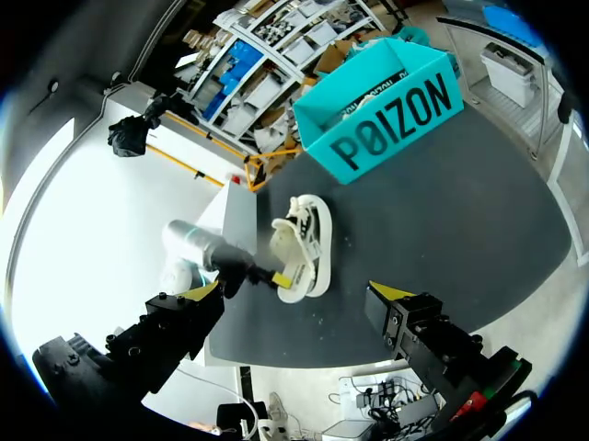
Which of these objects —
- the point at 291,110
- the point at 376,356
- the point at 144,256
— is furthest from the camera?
the point at 291,110

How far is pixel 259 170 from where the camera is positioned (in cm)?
255.8

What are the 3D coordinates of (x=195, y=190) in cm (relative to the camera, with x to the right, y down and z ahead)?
(-116.8, -32.1, 205.5)

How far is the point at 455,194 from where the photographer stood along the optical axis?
268 millimetres

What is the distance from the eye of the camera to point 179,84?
6.712 ft

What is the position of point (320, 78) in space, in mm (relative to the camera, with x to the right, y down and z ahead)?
(261, -1441, 1620)

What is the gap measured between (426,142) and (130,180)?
2286 mm

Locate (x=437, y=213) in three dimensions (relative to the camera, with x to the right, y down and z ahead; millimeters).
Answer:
(259, -8, 286)

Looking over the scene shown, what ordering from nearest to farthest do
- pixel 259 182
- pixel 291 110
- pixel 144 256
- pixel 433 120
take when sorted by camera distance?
pixel 433 120 < pixel 144 256 < pixel 291 110 < pixel 259 182

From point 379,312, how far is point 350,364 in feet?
1.018

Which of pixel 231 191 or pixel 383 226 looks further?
pixel 231 191

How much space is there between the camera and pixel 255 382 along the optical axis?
1264 mm

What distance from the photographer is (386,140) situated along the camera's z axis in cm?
36.8

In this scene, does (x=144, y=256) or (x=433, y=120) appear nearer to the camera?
(x=433, y=120)

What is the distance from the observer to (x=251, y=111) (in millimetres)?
2108

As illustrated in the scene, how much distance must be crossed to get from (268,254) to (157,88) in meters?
2.988

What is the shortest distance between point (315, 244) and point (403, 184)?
0.759 ft

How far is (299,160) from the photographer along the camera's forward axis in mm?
689

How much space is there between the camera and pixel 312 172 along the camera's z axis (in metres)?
0.610

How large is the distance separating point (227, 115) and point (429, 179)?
258.7 cm

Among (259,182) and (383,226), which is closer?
(383,226)

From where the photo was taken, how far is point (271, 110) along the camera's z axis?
2410 millimetres

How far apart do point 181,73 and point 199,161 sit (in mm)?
1610
